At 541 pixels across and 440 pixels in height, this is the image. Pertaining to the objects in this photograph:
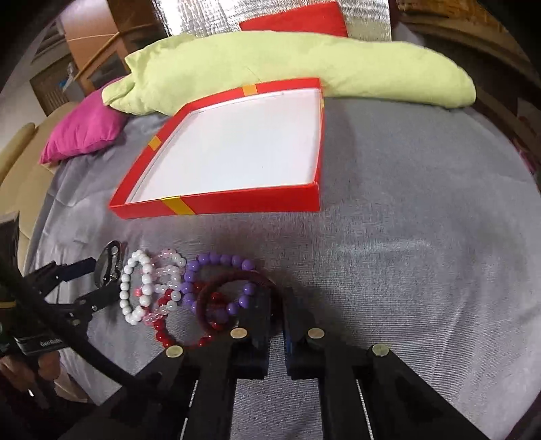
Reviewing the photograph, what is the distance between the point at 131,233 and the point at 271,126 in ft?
0.710

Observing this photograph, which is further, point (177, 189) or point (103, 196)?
point (103, 196)

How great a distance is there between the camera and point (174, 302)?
142 millimetres

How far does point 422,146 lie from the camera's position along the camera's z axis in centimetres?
18.2

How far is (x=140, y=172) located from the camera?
0.258m

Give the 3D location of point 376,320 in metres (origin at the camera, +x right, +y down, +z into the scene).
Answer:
(0.063, 0.050, 0.110)

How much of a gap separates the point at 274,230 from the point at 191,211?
0.085 m

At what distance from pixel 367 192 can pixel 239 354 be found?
154mm

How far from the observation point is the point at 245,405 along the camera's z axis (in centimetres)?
10.0

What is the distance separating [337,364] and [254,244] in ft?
0.364

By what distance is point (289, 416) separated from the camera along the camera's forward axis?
0.301 ft

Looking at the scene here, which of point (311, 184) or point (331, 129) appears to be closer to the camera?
point (311, 184)

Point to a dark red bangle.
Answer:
(206, 290)

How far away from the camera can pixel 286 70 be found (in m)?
0.266

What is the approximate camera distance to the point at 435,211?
0.138m

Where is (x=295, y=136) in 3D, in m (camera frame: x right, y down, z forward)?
(0.024, -0.115, 0.214)

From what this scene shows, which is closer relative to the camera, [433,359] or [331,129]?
[433,359]

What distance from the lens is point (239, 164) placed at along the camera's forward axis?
8.14 inches
